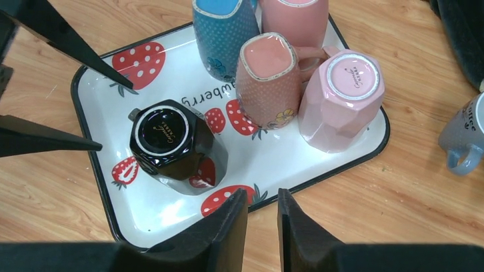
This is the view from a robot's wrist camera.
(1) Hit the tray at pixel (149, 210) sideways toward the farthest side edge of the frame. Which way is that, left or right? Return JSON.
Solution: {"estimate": "right"}
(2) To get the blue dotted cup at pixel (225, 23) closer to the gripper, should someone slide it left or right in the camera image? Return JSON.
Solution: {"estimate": "right"}
